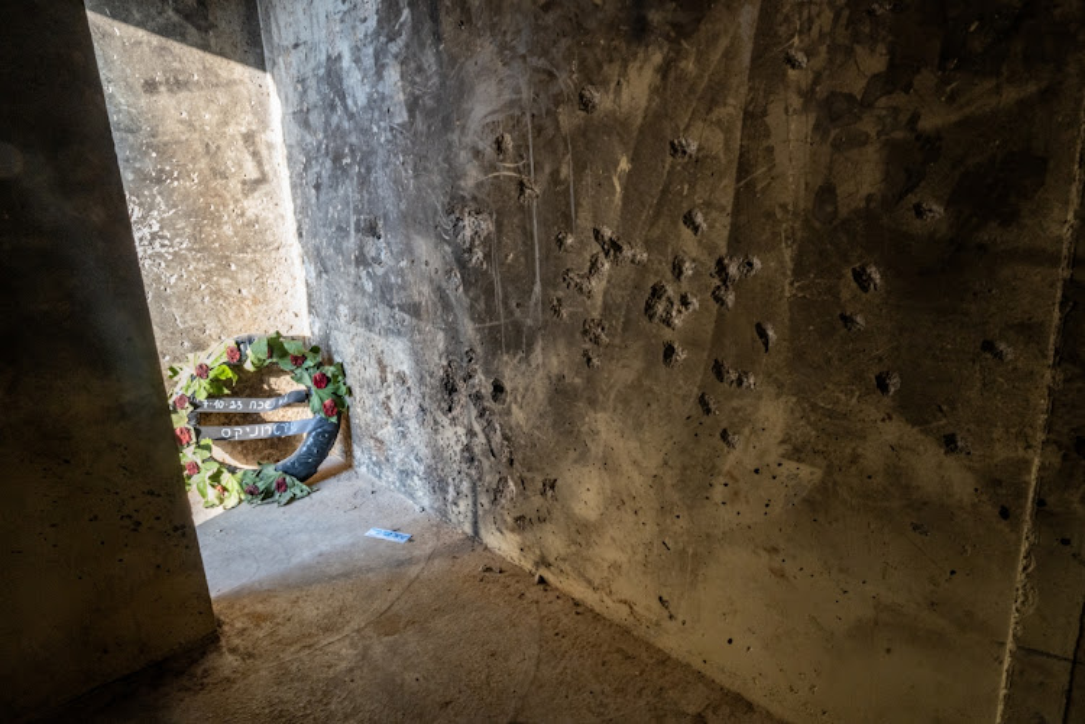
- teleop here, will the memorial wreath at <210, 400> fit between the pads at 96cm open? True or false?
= true
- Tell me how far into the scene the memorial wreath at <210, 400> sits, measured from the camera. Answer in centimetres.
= 200.7
